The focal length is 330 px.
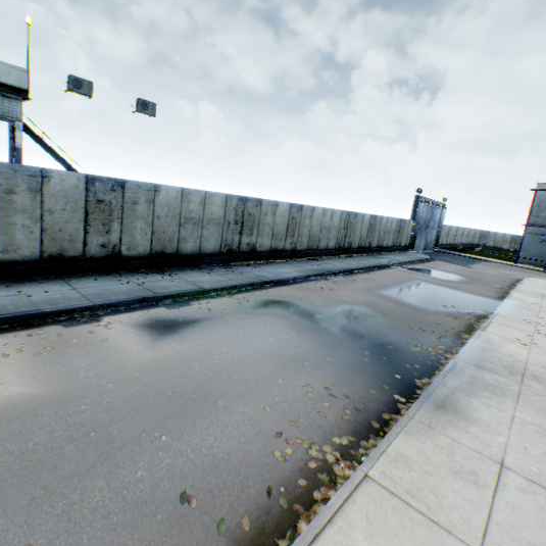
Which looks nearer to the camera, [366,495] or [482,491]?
[366,495]

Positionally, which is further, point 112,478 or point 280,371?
point 280,371

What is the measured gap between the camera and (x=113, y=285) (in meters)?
10.7

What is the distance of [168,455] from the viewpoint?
15.3 ft

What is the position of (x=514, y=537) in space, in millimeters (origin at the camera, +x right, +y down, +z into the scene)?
(2844, 3094, 4047)

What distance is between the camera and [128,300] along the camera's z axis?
31.6 feet

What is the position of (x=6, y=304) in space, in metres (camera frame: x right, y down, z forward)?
(-6.60, 0.76, 8.07)

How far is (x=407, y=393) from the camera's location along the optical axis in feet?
23.7

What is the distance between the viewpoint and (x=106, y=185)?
36.4ft

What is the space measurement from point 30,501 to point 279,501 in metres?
2.85

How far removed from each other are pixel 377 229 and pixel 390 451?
25710mm

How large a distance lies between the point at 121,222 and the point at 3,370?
275 inches

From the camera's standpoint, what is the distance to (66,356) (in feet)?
21.8

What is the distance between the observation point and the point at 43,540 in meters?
3.41

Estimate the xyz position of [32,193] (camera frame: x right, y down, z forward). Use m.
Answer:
(-7.22, -2.41, 9.59)

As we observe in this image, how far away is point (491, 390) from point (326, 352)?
372cm

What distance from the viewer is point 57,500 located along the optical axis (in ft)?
12.5

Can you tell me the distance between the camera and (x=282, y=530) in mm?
3902

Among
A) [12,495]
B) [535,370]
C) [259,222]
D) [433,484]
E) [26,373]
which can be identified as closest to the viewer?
[12,495]

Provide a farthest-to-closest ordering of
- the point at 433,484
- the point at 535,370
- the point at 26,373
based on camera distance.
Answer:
the point at 535,370 > the point at 26,373 > the point at 433,484

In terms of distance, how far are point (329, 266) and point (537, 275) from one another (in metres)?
27.0

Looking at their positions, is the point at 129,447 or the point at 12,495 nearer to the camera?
the point at 12,495

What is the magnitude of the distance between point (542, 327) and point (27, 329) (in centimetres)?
1748
